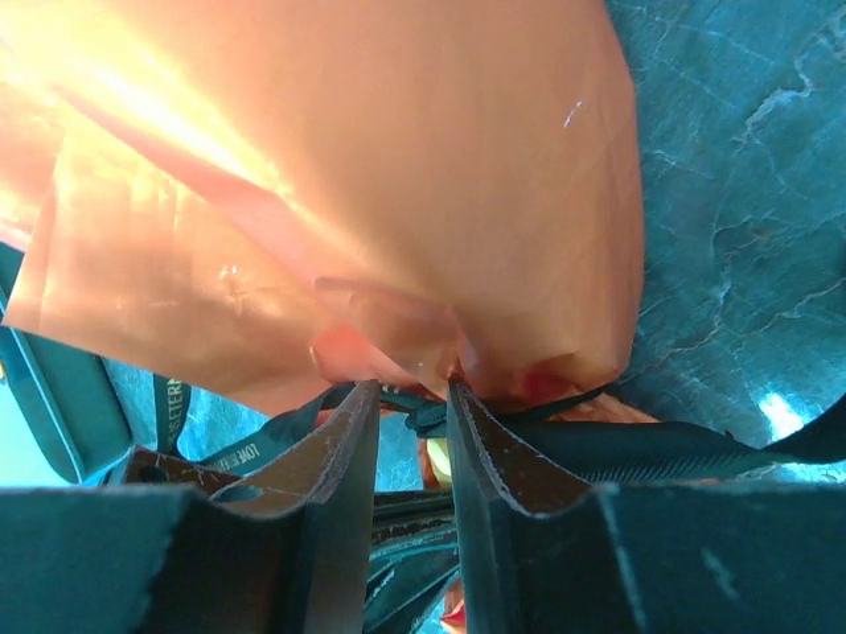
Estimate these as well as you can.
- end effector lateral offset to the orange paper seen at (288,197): Left 0.022 meters.
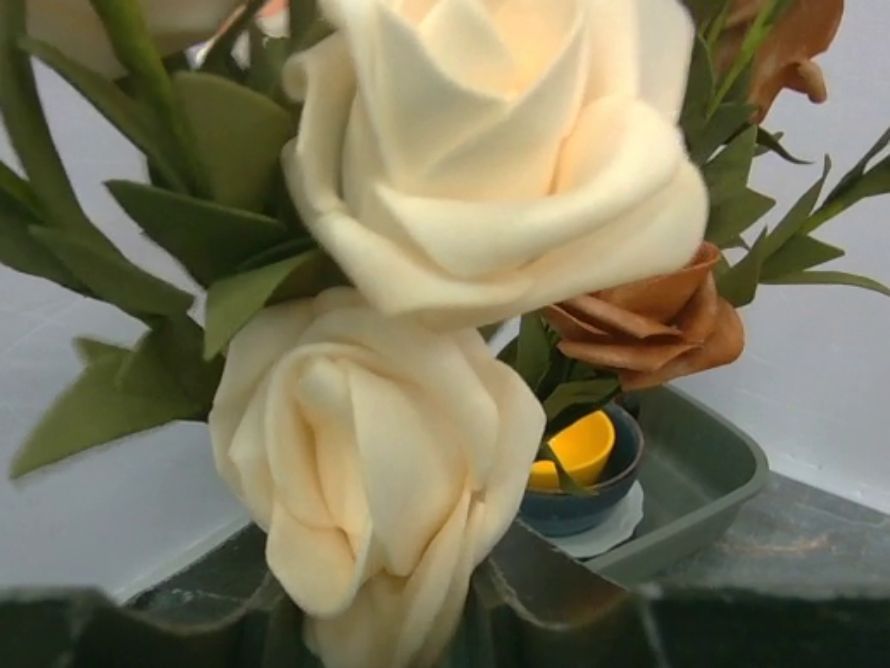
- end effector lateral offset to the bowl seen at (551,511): Right 0.109 meters.
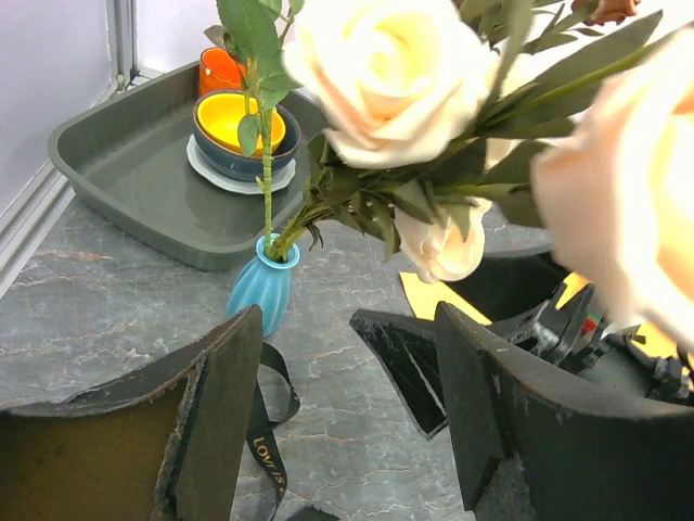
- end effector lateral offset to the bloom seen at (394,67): Right 0.016 meters.
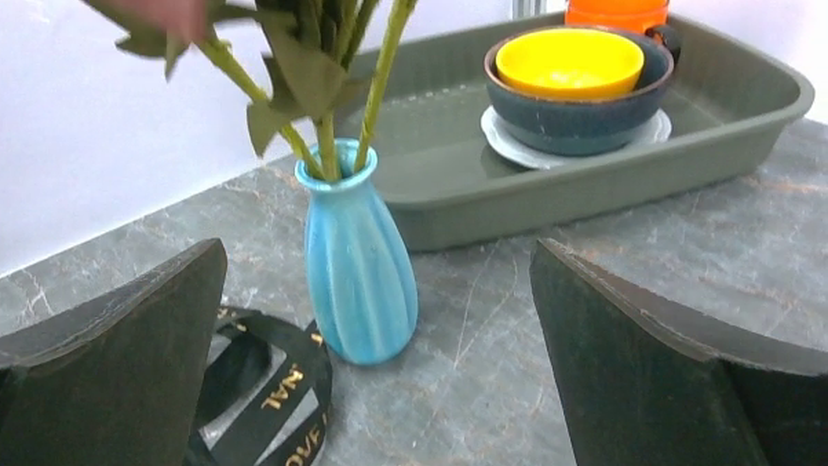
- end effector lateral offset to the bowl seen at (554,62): Right 0.151 meters.
